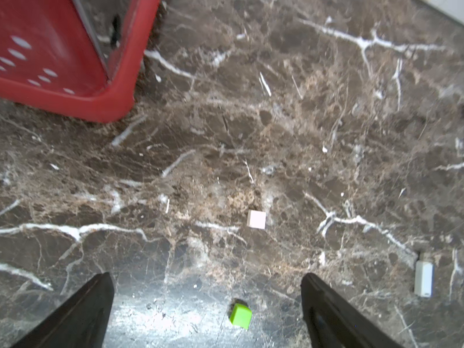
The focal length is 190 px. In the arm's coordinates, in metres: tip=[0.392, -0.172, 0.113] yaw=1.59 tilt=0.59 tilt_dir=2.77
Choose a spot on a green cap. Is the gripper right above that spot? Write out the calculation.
Green cap: pixel (240, 315)
Where the gripper would land: (178, 235)
Error right in the picture ~ 0.063 m
Error up in the picture ~ -0.076 m
Picture right, in the arm's axes = (cos(yaw), sin(yaw)) = (cos(1.59), sin(1.59)) = (-0.019, 1.000)
Picture up, in the arm's axes = (-sin(yaw), cos(yaw)) = (-1.000, -0.019)
Move = error right * picture right + error up * picture up = 0.063 * (-0.019, 1.000) + (-0.076) * (-1.000, -0.019) = (0.075, 0.064) m
New position = tip + move = (0.392, -0.172) + (0.075, 0.064) = (0.467, -0.108) m
Distance to move = sqrt(0.075**2 + 0.064**2) = 0.099 m
Lined up (within 0.02 m)? 0.099 >= 0.02, so no
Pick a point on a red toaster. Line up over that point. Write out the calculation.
Red toaster: pixel (27, 54)
Where the gripper would land: (178, 235)
Error right in the picture ~ -0.086 m
Error up in the picture ~ 0.106 m
Picture right, in the arm's axes = (cos(yaw), sin(yaw)) = (cos(1.59), sin(1.59)) = (-0.019, 1.000)
Picture up, in the arm's axes = (-sin(yaw), cos(yaw)) = (-1.000, -0.019)
Move = error right * picture right + error up * picture up = -0.086 * (-0.019, 1.000) + 0.106 * (-1.000, -0.019) = (-0.104, -0.088) m
New position = tip + move = (0.392, -0.172) + (-0.104, -0.088) = (0.288, -0.260) m
Distance to move = sqrt((-0.104)**2 + (-0.088)**2) = 0.136 m
Lined up before the move (within 0.02 m)? 0.136 >= 0.02, so no
